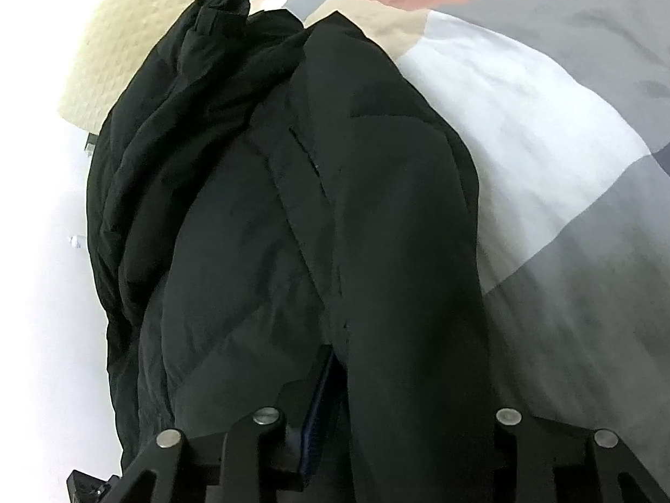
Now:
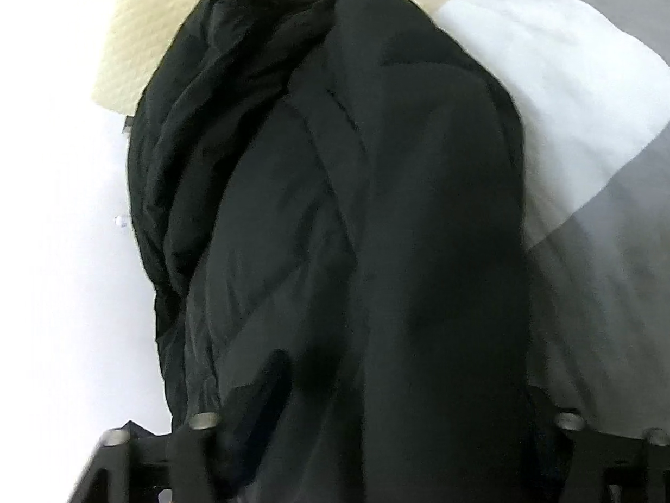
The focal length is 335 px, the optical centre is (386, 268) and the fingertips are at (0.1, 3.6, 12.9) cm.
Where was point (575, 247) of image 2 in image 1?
[525, 296]
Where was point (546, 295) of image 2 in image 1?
[497, 342]
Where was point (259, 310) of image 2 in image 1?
[218, 347]
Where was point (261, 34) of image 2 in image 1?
[229, 65]
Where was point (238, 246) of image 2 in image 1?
[196, 279]
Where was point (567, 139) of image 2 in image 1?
[520, 192]
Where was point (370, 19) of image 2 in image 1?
[337, 63]
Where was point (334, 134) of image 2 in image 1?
[295, 176]
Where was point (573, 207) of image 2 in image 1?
[523, 258]
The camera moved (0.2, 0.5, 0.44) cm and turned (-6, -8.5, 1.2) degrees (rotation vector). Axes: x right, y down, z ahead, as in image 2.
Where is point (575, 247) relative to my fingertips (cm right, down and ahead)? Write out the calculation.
In image 1: (525, 296)
Lens distortion: too large to triangulate
Depth by eye ≈ 11.0 cm
Right of the camera ≈ 7.0 cm
Down from the camera ≈ -0.8 cm
From the fingertips = (right, down, depth) − fingertips = (7.0, -0.8, 11.0) − (0.1, 3.6, 12.9) = (6.9, -4.4, -1.9) cm
If I closed now, would that point be between the fingertips? no
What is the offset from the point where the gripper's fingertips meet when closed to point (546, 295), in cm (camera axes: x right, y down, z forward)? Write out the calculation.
In image 1: (497, 342)
Lens distortion: too large to triangulate
Depth by eye ≈ 11.7 cm
Right of the camera ≈ 6.1 cm
Down from the camera ≈ 1.0 cm
From the fingertips = (right, down, depth) − fingertips = (6.1, 1.0, 11.7) − (0.1, 3.6, 12.9) = (6.0, -2.6, -1.2) cm
If I closed now, would that point be between the fingertips? no
